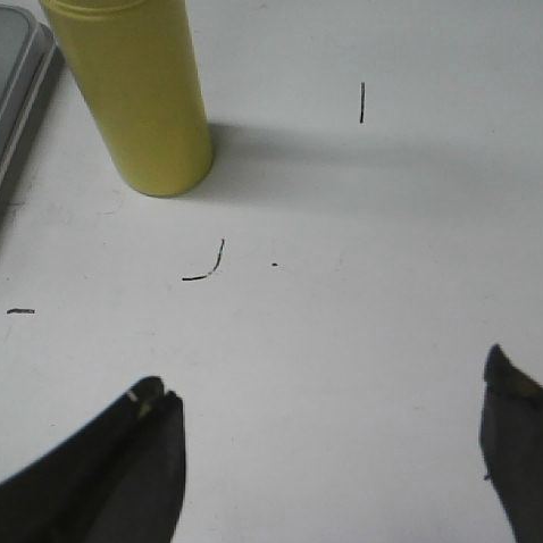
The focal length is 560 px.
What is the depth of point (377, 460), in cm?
29.9
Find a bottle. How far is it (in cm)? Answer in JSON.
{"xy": [125, 48], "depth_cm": 25.3}
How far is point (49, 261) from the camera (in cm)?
33.9
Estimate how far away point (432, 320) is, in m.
0.336
